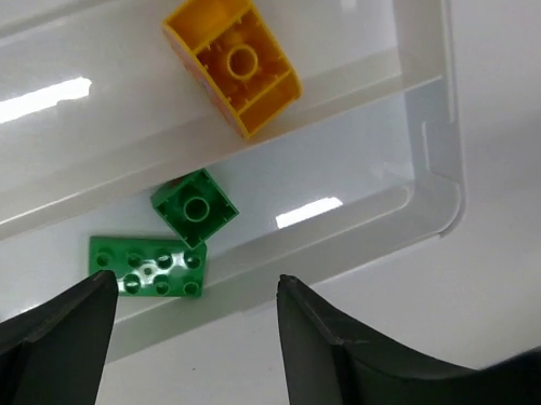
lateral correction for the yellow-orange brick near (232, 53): right
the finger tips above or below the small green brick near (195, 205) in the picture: below
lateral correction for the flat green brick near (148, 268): left
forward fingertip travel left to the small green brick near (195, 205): 3 inches
